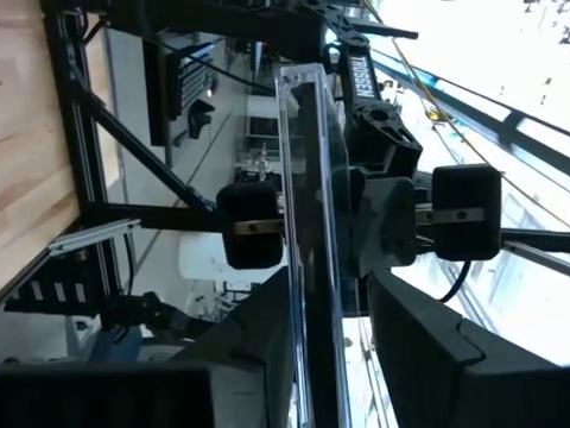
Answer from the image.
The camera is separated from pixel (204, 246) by 4290 millimeters.
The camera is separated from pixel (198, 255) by 4323 millimeters.
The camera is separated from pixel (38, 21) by 555 millimeters.
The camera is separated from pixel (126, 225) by 698 millimeters.
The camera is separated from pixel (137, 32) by 585 millimeters.
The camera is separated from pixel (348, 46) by 496 millimeters.
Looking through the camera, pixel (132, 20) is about 579 millimeters away.
